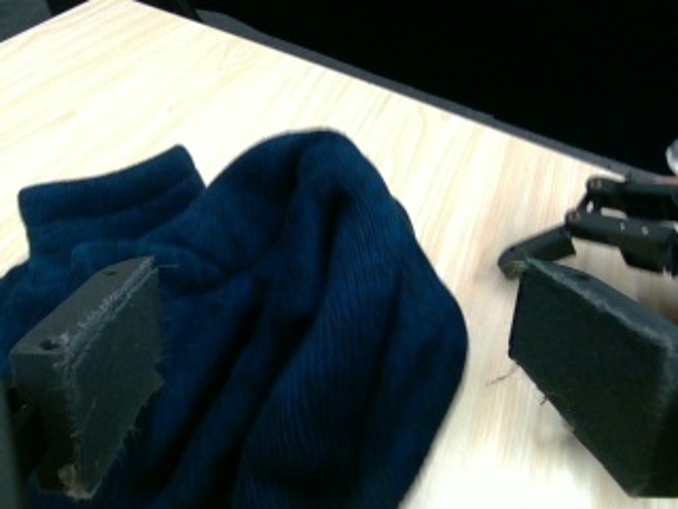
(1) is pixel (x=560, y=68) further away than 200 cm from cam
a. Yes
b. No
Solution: b. No
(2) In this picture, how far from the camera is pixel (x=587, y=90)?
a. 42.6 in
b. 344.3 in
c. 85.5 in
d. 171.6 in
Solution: a. 42.6 in
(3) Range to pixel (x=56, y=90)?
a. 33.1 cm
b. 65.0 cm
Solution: a. 33.1 cm
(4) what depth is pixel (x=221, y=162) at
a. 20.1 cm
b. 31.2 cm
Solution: b. 31.2 cm
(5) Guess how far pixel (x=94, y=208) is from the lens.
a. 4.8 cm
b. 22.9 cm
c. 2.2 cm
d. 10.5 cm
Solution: b. 22.9 cm
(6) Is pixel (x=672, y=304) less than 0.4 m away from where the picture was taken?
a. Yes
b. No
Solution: a. Yes
